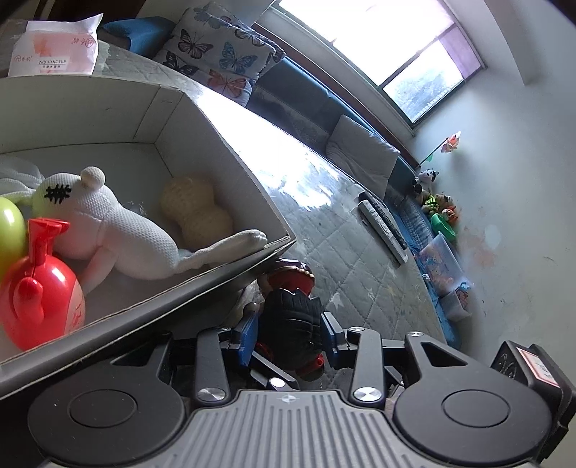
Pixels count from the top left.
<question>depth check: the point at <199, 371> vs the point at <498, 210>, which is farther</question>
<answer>The point at <498, 210>.</answer>
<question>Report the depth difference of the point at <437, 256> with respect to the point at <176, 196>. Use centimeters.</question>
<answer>Around 151.3 centimeters.</answer>
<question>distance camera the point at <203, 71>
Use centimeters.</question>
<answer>Around 112.5 centimeters.</answer>
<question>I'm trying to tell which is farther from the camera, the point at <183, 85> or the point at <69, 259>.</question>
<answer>The point at <183, 85>.</answer>
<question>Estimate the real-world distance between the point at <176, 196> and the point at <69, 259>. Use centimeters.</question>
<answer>Around 9.2 centimeters.</answer>
